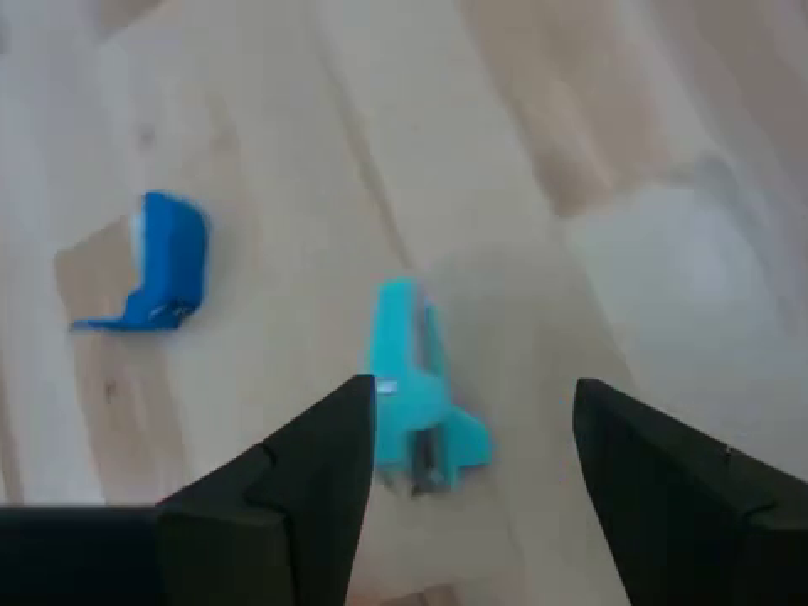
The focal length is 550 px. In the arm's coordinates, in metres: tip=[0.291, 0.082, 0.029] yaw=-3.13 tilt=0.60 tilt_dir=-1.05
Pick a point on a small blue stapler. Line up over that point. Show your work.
Small blue stapler: at (436, 453)
Spot straight below the gripper: (499, 396)
Gap right in the picture ≈ -0.014 m
Gap up in the picture ≈ -0.013 m
Picture right, in the arm's axes = (cos(yaw), sin(yaw)) = (cos(-3.13), sin(-3.13)) = (-1.000, -0.012)
Picture up, in the arm's axes = (-sin(yaw), cos(yaw)) = (0.012, -1.000)
Move = gap right × picture right + gap up × picture up = -0.014 × (-1.000, -0.012) + (-0.013) × (0.012, -1.000) = (0.014, 0.013) m
Target = tip + move = (0.291, 0.082) + (0.014, 0.013) = (0.305, 0.095) m
Distance to move = √(0.014² + 0.013²) = 0.019 m
Lined up to begin with (within 0.02 m)? 0.019 < 0.02, so yes
